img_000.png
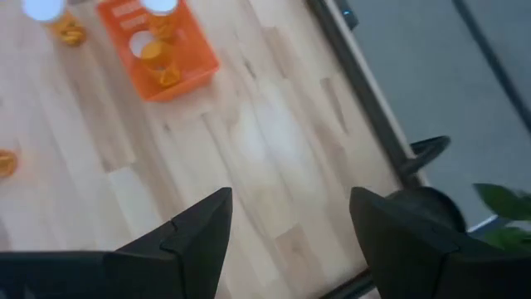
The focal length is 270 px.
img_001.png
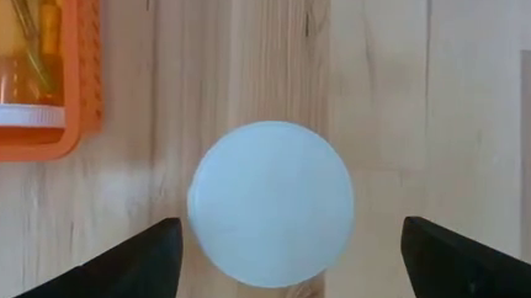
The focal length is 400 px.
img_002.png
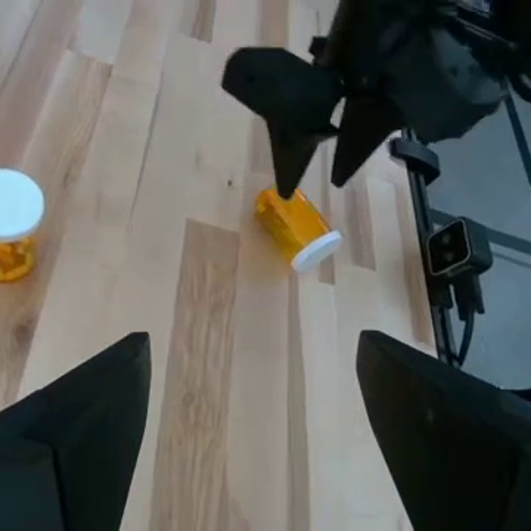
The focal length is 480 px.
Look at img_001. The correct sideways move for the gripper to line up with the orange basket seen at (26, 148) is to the left.
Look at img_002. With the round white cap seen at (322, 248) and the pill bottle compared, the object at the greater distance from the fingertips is the round white cap.
